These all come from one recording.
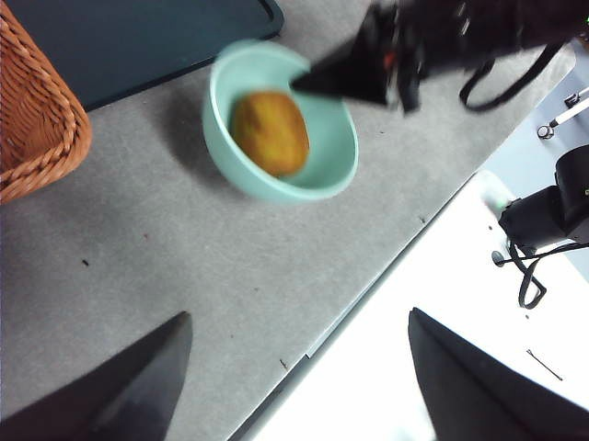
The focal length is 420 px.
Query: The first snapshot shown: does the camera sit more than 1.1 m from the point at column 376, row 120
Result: Nope
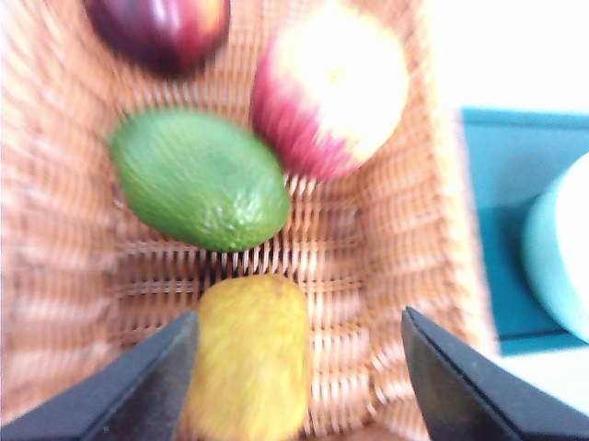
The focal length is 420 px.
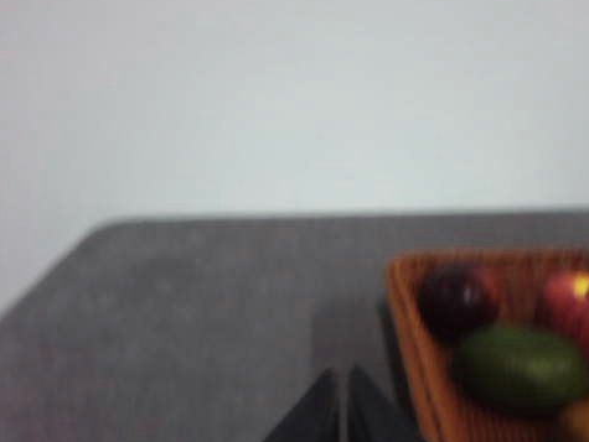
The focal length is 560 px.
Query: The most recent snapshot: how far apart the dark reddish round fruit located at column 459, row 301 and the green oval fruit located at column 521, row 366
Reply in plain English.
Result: The dark reddish round fruit located at column 459, row 301 and the green oval fruit located at column 521, row 366 are 0.085 m apart.
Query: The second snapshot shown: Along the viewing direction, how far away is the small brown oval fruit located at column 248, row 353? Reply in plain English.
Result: The small brown oval fruit located at column 248, row 353 is at a depth of 0.163 m.
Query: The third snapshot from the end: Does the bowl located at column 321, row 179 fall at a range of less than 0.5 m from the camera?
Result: Yep
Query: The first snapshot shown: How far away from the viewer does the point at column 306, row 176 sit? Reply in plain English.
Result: The camera sees the point at column 306, row 176 at a depth of 0.362 m.
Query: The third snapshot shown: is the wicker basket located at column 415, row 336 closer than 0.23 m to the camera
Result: Nope
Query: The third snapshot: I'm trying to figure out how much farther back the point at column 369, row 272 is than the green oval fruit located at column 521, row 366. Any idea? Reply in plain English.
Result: With the green oval fruit located at column 521, row 366 set to zero depth, the point at column 369, row 272 sits at 0.249 m.
